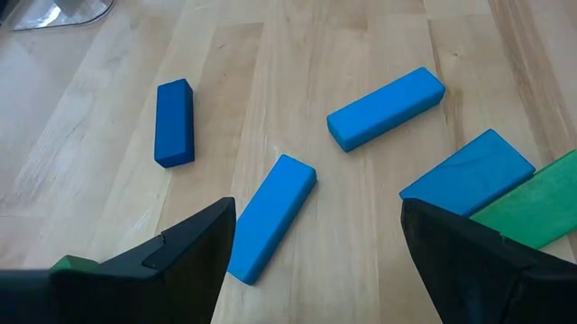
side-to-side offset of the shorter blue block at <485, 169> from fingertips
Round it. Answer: 9 centimeters right
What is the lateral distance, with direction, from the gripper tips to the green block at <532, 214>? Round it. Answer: 11 centimeters right
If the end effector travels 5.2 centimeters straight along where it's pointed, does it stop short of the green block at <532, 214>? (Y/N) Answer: N
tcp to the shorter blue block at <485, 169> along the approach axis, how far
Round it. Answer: 5 centimeters
